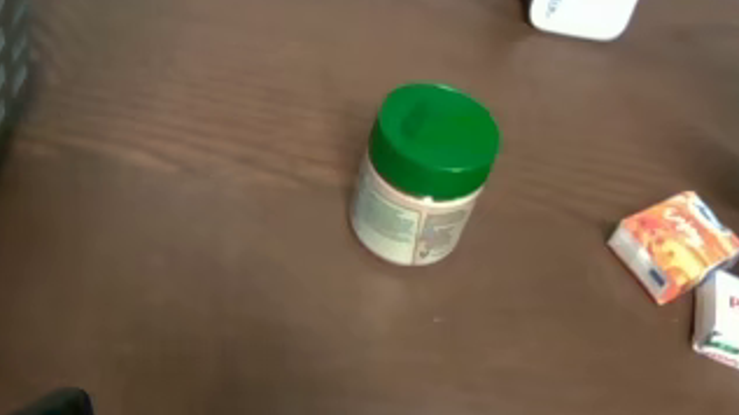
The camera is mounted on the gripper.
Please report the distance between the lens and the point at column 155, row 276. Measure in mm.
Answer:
394mm.
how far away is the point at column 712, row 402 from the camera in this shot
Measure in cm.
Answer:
41.2cm.
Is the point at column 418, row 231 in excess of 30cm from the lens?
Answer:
Yep.
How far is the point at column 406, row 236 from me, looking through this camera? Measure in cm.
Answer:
40.5cm.
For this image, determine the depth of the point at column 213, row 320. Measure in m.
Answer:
0.386m.
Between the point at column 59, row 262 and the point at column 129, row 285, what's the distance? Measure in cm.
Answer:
3.6cm.
